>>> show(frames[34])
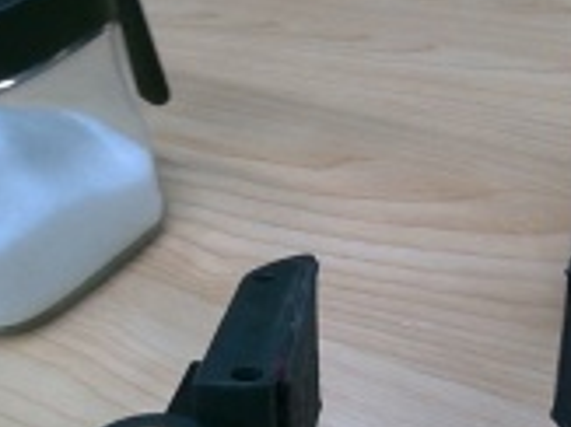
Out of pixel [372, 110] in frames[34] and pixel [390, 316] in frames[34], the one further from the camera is pixel [372, 110] in frames[34].
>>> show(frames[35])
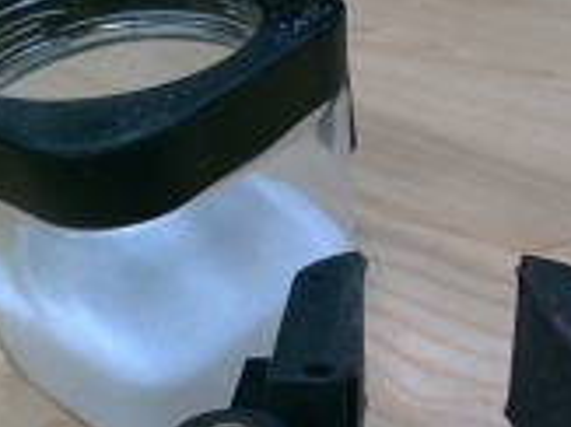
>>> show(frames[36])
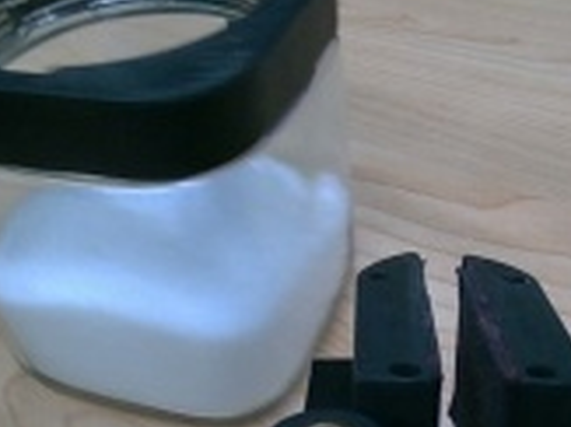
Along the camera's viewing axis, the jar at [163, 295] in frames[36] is 153 mm out.
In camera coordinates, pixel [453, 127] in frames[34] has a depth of 279 mm.
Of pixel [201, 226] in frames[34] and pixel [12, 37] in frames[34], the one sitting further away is pixel [201, 226] in frames[34].
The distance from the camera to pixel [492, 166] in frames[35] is 247 mm.
